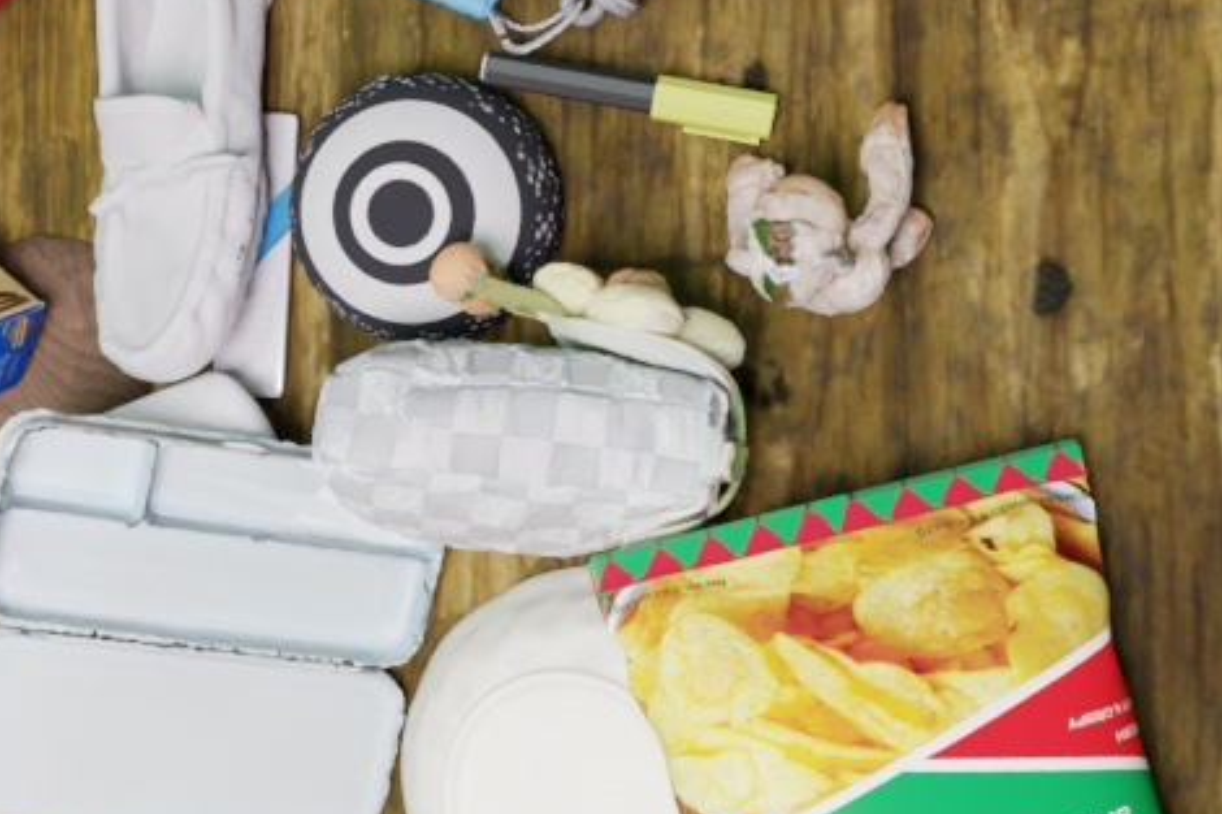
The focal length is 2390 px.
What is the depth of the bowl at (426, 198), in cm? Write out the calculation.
Edges: (294, 205), (564, 205)
Actual size across the line of sight ≈ 11.6 cm
Size in the image = 564 - 294 = 270 px
Depth = focal length × actual size / size in the image = 2390 × 11.6 / 270 = 102.7 cm
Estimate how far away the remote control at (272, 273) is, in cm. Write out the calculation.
Edges: (275, 111), (256, 398)
Actual size across the line of sight ≈ 13.2 cm
Size in the image = √((275 - 256)² + (398 - 111)²) = 288 px
Depth = focal length × actual size / size in the image = 2390 × 13.2 / 288 = 109.5 cm
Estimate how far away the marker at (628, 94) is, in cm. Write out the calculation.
Edges: (478, 71), (774, 121)
Actual size across the line of sight ≈ 12.7 cm
Size in the image = √((774 - 478)² + (121 - 71)²) = 300 px
Depth = focal length × actual size / size in the image = 2390 × 12.7 / 300 = 101.2 cm
